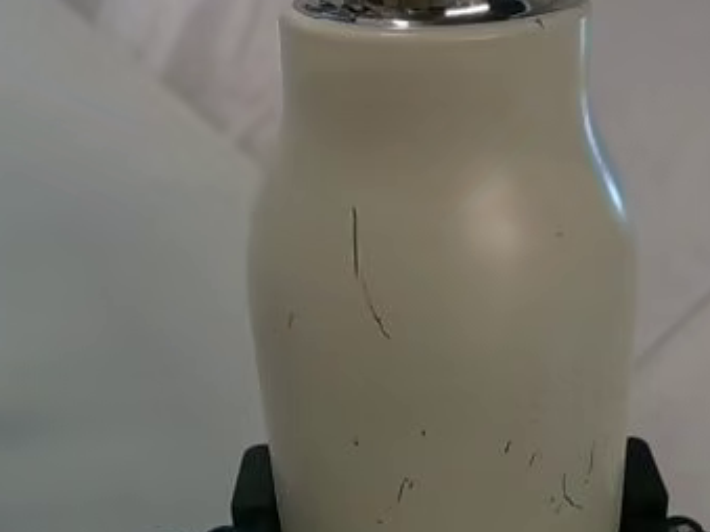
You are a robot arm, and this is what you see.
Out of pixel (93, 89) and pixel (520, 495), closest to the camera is pixel (520, 495).
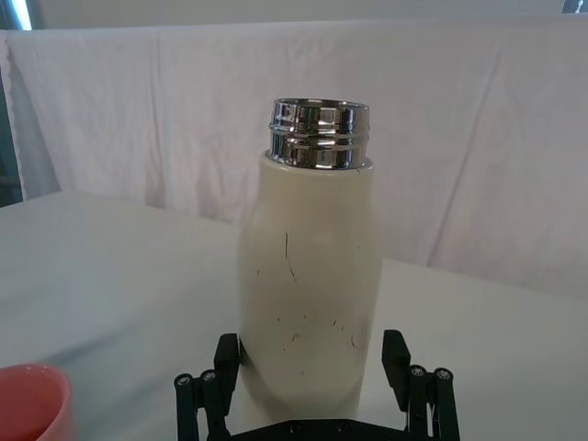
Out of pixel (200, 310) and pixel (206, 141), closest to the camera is pixel (200, 310).
